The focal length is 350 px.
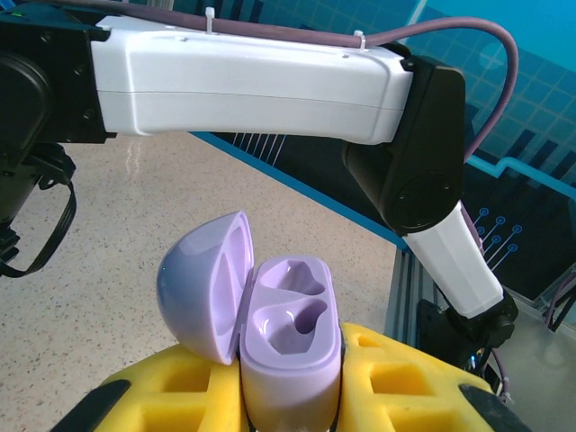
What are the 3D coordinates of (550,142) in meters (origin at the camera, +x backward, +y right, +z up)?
(-0.626, 0.474, 0.132)

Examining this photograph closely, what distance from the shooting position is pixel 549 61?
22.90 inches

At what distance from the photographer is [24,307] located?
33.9 cm

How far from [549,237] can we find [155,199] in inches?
29.23

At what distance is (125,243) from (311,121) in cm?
33.9

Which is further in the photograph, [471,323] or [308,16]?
[308,16]

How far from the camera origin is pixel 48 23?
161mm

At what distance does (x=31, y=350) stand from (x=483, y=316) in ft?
1.54

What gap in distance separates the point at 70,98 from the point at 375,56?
171 millimetres

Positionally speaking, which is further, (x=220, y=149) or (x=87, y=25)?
(x=220, y=149)

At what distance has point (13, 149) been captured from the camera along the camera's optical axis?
175 mm

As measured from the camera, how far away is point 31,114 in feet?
0.54

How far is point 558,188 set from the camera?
64.9 centimetres

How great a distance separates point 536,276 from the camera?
0.72 meters

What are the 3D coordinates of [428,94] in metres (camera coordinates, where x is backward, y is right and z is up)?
(-0.205, 0.083, 0.071)

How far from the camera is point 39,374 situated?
0.978 ft

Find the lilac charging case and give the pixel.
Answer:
(290, 337)

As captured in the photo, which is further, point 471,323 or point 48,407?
point 471,323
